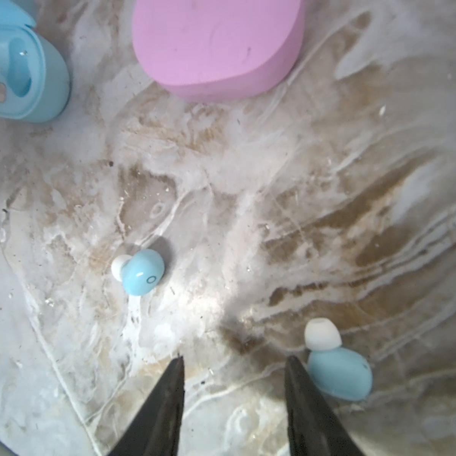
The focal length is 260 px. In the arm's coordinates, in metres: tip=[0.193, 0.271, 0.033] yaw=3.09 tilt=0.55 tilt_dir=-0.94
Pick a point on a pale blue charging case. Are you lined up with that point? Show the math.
Pale blue charging case: at (16, 70)
Going straight down, the gripper lands at: (246, 346)
Gap right in the image ~ -0.108 m
Gap up in the image ~ 0.119 m
Image right, in the arm's axes = (cos(yaw), sin(yaw)) = (cos(3.09), sin(3.09)) = (-0.999, 0.052)
Image up, in the arm's axes = (-sin(yaw), cos(yaw)) = (-0.052, -0.999)
Move = gap right * image right + gap up * image up = -0.108 * (-0.999, 0.052) + 0.119 * (-0.052, -0.999) = (0.102, -0.124) m
New position = tip + move = (0.193, 0.271) + (0.102, -0.124) = (0.295, 0.147) m
Length of the move = sqrt(0.102**2 + (-0.124)**2) = 0.161 m
Lined up (within 0.02 m)? 0.161 >= 0.02, so no
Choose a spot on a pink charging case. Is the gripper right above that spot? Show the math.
Pink charging case: at (216, 49)
Going straight down, the gripper lands at: (246, 346)
Gap right in the image ~ -0.001 m
Gap up in the image ~ 0.102 m
Image right, in the arm's axes = (cos(yaw), sin(yaw)) = (cos(3.09), sin(3.09)) = (-0.999, 0.052)
Image up, in the arm's axes = (-sin(yaw), cos(yaw)) = (-0.052, -0.999)
Move = gap right * image right + gap up * image up = -0.001 * (-0.999, 0.052) + 0.102 * (-0.052, -0.999) = (-0.004, -0.102) m
New position = tip + move = (0.193, 0.271) + (-0.004, -0.102) = (0.189, 0.169) m
Length of the move = sqrt((-0.004)**2 + (-0.102)**2) = 0.102 m
Lined up (within 0.02 m)? 0.102 >= 0.02, so no
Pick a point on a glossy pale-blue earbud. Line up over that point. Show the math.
Glossy pale-blue earbud: at (137, 271)
Going straight down, the gripper lands at: (246, 346)
Gap right in the image ~ -0.045 m
Gap up in the image ~ 0.031 m
Image right, in the arm's axes = (cos(yaw), sin(yaw)) = (cos(3.09), sin(3.09)) = (-0.999, 0.052)
Image up, in the arm's axes = (-sin(yaw), cos(yaw)) = (-0.052, -0.999)
Move = gap right * image right + gap up * image up = -0.045 * (-0.999, 0.052) + 0.031 * (-0.052, -0.999) = (0.043, -0.033) m
New position = tip + move = (0.193, 0.271) + (0.043, -0.033) = (0.236, 0.238) m
Length of the move = sqrt(0.043**2 + (-0.033)**2) = 0.054 m
Lined up already (within 0.02 m)? 0.054 >= 0.02, so no
